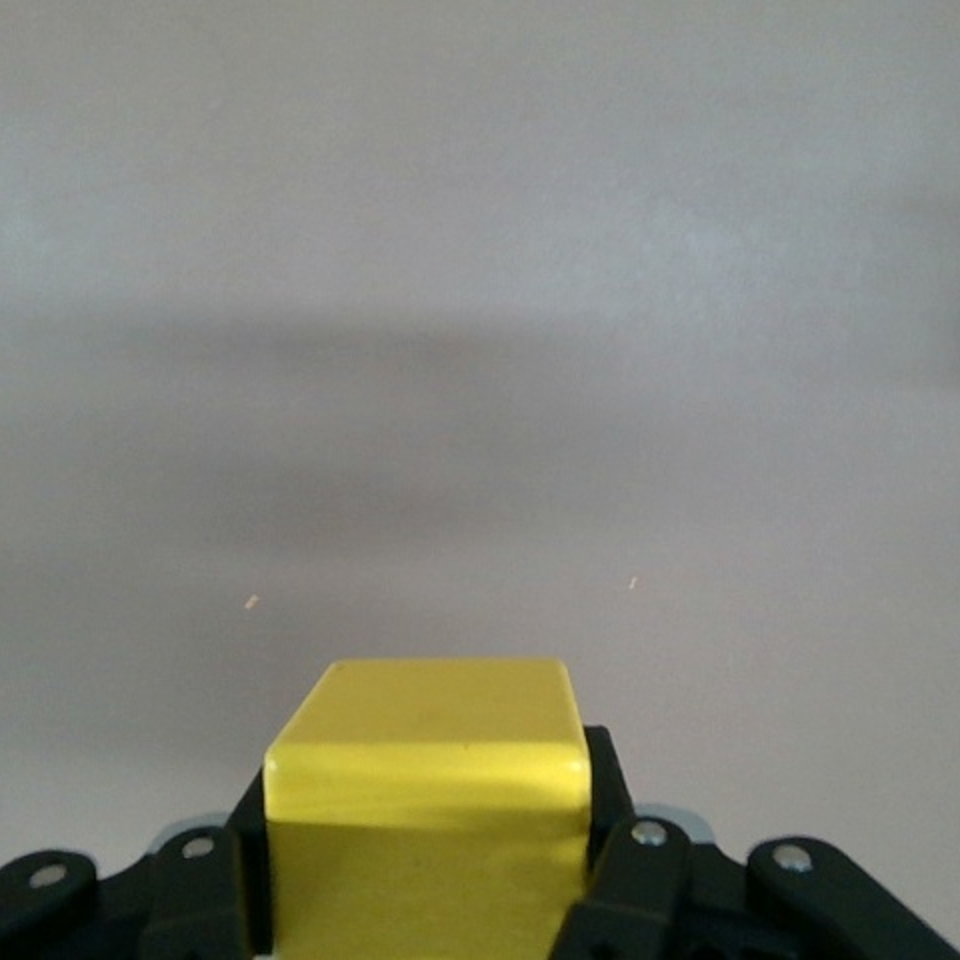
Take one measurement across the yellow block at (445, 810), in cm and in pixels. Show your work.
Actual size ≈ 5.3 cm
Opposite edges: (267, 810), (589, 810)
Apparent size = 589 - 267 = 322 px
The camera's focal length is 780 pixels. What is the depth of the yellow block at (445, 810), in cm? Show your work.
Depth = focal length · actual size / apparent size = 780 · 5.3 / 322 = 12.8 cm
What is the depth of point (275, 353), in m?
0.47
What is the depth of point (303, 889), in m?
0.13
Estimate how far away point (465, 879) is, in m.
0.13
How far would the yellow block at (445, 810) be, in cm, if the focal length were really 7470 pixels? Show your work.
Depth = focal length · actual size / apparent size = 7470 · 5.3 / 322 = 123.0 cm
